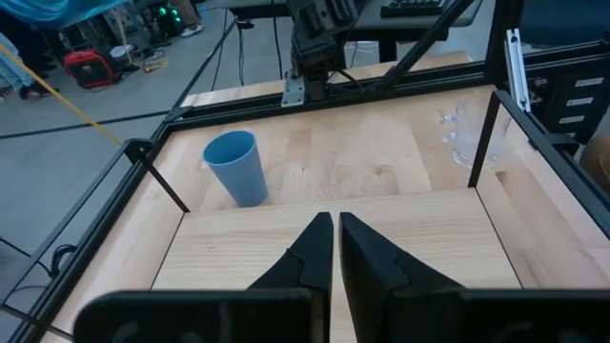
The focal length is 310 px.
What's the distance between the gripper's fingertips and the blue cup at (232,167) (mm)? 342
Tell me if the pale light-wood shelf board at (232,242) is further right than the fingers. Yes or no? no
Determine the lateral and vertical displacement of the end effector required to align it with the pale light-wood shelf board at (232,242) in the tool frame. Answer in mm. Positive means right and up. [-109, -163]
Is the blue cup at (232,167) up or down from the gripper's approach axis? down
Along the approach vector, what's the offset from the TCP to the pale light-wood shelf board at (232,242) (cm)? 24.8
